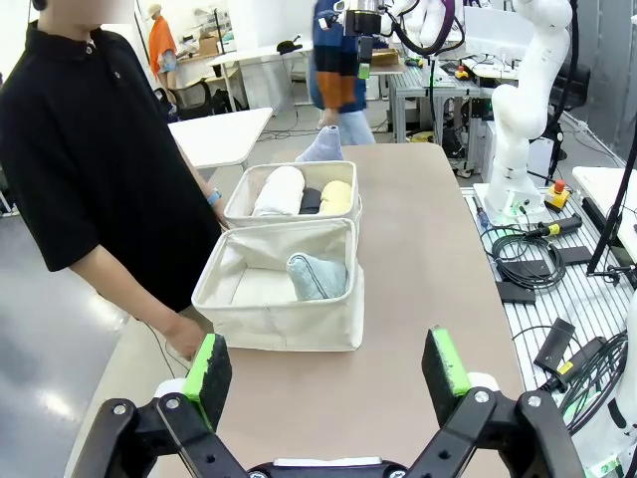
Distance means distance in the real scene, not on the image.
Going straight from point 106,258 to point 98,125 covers twenty-five centimetres.
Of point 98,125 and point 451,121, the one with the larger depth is point 451,121.
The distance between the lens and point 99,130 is fifty-five centimetres.
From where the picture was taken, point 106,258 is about sixty centimetres away.
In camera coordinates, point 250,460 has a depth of forty-eight centimetres.
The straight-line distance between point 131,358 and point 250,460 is one hundred fifty-one centimetres.
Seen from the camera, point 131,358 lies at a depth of one hundred sixty-eight centimetres.
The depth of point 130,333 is one hundred eighty-two centimetres.
